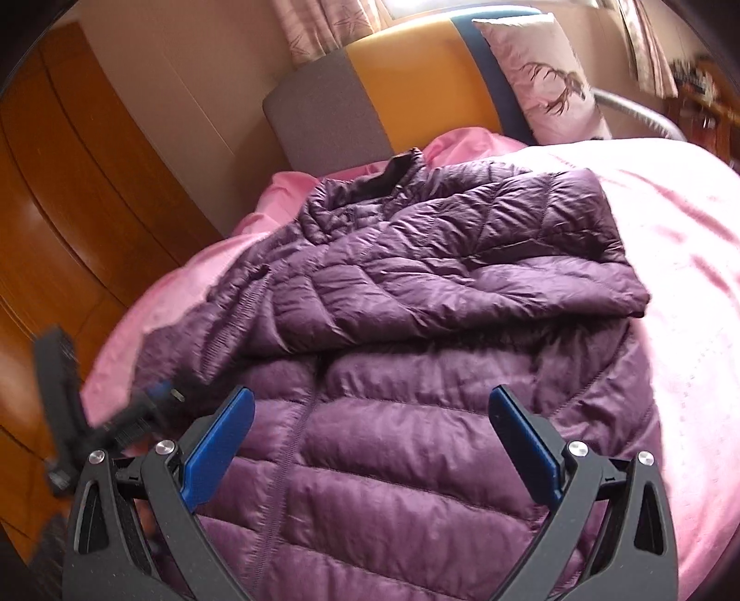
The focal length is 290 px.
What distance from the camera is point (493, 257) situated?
0.20 meters

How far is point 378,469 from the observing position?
5.01 inches

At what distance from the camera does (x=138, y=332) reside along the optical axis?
22.32 inches

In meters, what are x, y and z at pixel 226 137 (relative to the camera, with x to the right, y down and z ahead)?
(-0.725, -0.863, 1.089)

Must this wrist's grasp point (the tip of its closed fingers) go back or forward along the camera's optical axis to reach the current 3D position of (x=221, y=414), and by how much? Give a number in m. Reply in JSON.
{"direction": "back", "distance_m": 0.042}

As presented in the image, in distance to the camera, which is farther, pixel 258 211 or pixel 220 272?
pixel 258 211

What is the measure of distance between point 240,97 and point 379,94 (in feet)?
2.36

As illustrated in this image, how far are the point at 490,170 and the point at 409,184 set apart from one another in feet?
0.30

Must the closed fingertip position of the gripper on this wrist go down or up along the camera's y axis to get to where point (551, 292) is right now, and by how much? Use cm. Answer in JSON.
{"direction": "up", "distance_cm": 4.7}

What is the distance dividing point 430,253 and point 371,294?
0.06m

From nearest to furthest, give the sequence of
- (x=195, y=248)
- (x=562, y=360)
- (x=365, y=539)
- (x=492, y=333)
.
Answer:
1. (x=365, y=539)
2. (x=562, y=360)
3. (x=492, y=333)
4. (x=195, y=248)

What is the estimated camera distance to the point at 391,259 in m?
0.23

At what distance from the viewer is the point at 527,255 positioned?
0.18 m

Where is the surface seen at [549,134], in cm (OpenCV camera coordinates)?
(53.0, -52.4, 60.5)

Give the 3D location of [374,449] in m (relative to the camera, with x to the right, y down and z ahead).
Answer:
(0.002, 0.072, 0.135)

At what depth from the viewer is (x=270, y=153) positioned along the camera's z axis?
1148 millimetres

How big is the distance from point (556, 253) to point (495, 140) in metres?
0.69

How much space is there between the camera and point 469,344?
0.539 feet

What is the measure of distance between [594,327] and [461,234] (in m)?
0.13

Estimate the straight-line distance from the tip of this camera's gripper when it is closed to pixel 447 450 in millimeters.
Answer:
48

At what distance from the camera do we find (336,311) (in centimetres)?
20.8

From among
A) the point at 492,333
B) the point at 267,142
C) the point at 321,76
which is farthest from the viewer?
the point at 267,142

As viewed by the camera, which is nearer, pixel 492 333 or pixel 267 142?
pixel 492 333

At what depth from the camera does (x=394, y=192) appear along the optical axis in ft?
1.00

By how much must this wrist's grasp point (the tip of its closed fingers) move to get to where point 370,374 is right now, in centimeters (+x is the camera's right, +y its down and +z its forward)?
(-0.2, 0.3, 4.5)

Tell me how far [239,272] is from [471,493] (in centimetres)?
35.0

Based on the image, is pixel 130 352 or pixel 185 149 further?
pixel 185 149
